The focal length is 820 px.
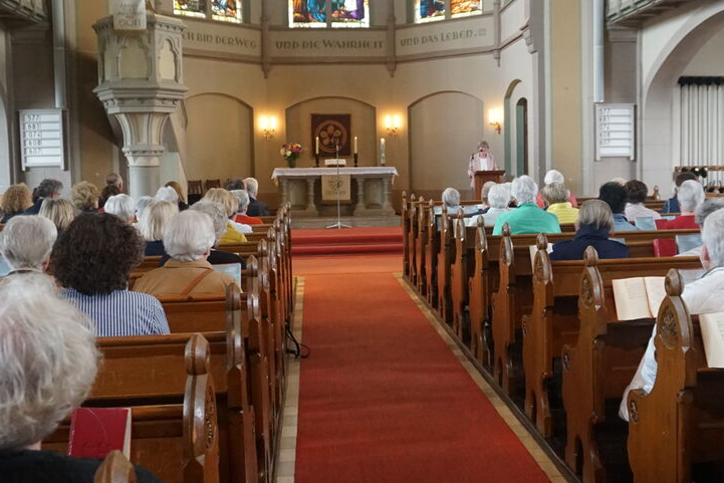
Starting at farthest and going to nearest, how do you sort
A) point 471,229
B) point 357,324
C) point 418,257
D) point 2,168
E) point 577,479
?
point 2,168 > point 418,257 > point 357,324 > point 471,229 > point 577,479

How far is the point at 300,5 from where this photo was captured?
700 inches

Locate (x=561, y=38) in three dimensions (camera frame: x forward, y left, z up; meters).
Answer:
(12.24, -3.05, 3.09)

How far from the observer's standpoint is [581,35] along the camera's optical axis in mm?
12169

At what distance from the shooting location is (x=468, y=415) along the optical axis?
428cm

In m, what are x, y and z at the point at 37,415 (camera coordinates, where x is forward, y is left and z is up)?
(1.22, 0.47, -0.25)

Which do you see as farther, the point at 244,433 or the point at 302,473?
the point at 302,473

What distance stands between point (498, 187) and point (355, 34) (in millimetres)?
11656

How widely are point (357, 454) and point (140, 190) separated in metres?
8.45

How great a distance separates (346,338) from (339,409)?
1.72m

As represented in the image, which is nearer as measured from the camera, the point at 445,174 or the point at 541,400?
the point at 541,400

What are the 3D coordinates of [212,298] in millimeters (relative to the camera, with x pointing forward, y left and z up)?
(3255, 581, -223)

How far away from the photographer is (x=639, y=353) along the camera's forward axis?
3.28 meters

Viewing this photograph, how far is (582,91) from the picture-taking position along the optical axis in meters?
12.2

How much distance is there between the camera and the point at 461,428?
4.09 metres

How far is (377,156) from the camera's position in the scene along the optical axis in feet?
57.7

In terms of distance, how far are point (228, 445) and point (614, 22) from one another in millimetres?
10643

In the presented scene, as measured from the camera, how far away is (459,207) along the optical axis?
294 inches

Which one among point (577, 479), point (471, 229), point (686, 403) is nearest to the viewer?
point (686, 403)

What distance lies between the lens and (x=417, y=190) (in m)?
17.7

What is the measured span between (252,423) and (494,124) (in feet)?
45.8

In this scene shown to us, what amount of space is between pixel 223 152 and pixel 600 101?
813 cm

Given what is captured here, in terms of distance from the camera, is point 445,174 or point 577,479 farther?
point 445,174
